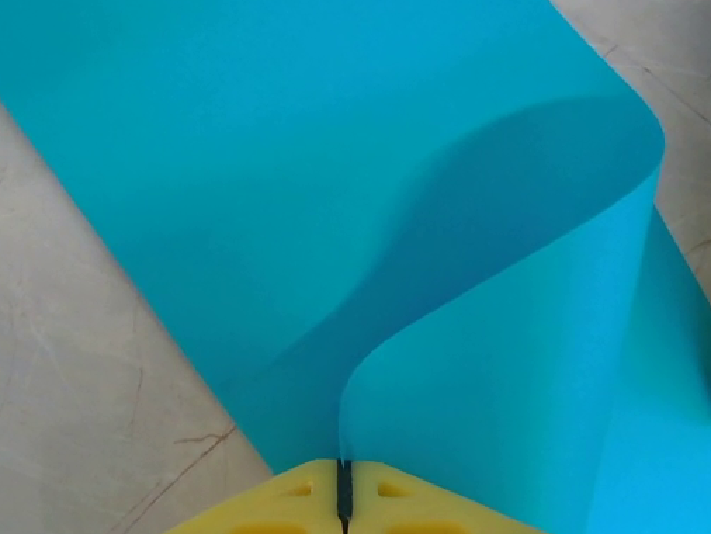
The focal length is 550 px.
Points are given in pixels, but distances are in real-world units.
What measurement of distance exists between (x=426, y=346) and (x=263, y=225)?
36mm

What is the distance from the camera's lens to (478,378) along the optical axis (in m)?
0.10

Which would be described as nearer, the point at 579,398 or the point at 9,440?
the point at 9,440

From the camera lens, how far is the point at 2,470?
0.08 meters

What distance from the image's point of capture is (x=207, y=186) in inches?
3.66

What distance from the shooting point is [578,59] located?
0.371ft

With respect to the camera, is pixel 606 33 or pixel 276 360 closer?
pixel 276 360

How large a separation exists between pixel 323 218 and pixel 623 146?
0.07 m

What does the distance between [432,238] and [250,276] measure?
3.4 centimetres

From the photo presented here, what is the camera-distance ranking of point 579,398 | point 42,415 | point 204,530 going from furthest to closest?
point 579,398, point 42,415, point 204,530

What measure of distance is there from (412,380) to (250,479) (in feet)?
0.11

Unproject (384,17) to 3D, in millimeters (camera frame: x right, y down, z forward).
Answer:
(5, -46, 102)

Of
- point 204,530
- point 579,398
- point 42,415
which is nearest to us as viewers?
point 204,530

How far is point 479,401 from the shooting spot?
101 millimetres

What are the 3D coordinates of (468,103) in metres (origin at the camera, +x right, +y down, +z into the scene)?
(0.021, -0.031, 0.106)

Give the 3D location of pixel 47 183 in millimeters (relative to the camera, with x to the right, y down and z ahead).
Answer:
(-50, -13, 87)

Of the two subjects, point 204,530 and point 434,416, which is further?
point 434,416

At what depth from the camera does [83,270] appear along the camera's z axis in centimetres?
8.8

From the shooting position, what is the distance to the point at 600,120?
0.373 ft

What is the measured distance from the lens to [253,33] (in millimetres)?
96

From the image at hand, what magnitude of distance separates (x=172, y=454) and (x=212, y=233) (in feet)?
0.12

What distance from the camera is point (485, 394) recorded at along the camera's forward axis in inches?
3.98

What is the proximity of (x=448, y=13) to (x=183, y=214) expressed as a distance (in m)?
0.06
